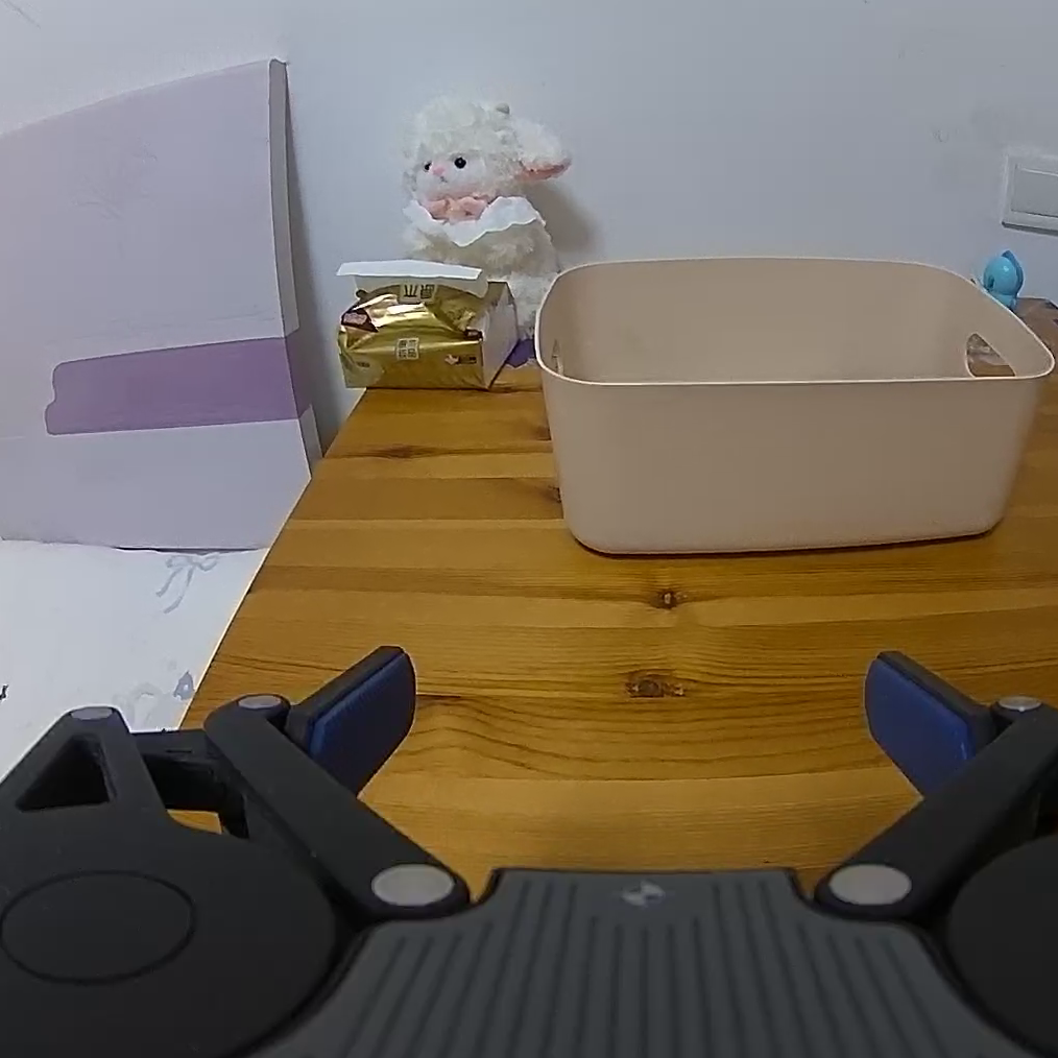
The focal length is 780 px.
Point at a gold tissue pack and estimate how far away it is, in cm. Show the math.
Location: (424, 326)
Opposite edges: (339, 324), (517, 324)
Apparent size = 517 - 339 = 178 px
Real size ≈ 15.5 cm
Distance from the camera = focal length · real size / apparent size = 780 · 15.5 / 178 = 67.9 cm
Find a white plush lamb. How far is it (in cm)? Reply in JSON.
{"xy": [471, 165], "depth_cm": 65.4}
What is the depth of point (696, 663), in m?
0.378
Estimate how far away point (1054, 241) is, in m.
0.809
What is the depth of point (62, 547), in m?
0.819
